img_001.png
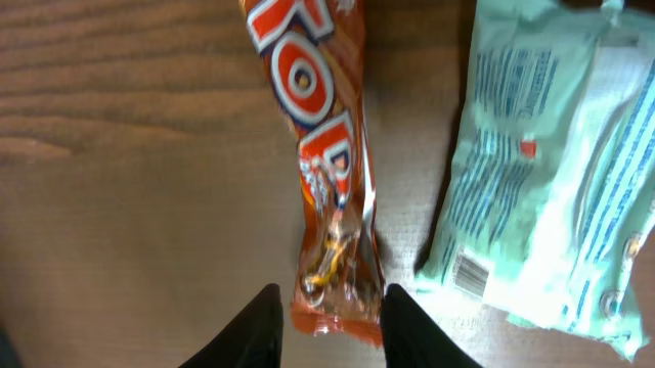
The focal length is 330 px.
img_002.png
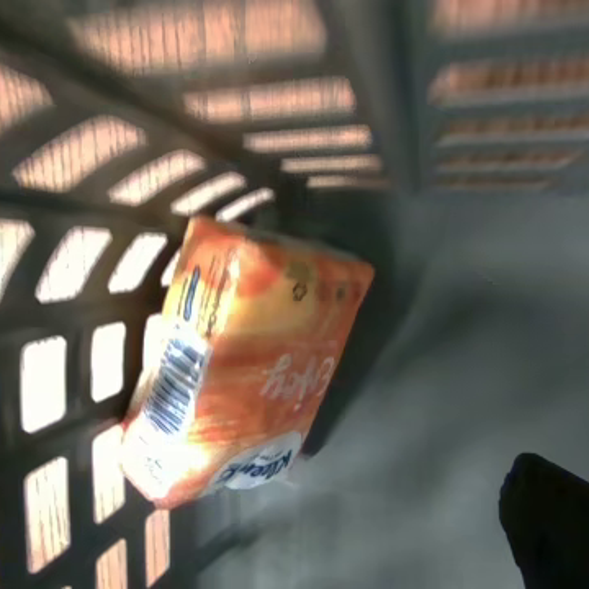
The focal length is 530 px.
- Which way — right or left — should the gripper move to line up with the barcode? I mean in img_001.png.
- Right.
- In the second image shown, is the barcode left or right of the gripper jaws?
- Left.
